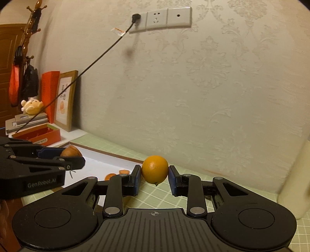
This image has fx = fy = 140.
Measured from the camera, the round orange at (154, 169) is 13.7 centimetres away.
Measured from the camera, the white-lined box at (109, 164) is 47.2 centimetres away.
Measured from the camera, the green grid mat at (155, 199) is 34.4 centimetres away.
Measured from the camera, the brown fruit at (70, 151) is 17.7 centimetres away.
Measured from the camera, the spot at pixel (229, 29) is 32.1 centimetres away.
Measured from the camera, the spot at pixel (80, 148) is 49.4 centimetres away.
